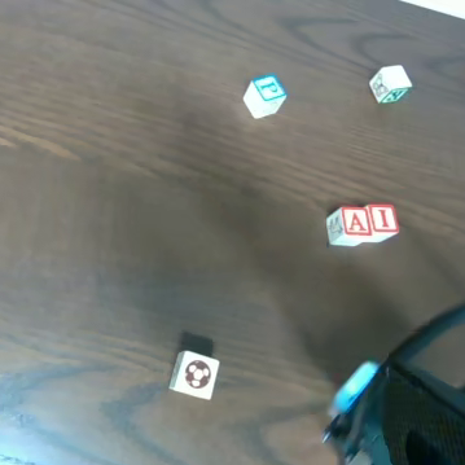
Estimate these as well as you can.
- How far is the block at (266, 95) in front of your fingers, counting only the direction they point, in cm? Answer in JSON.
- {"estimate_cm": 38.4}
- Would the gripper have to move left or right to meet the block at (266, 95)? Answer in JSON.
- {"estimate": "right"}
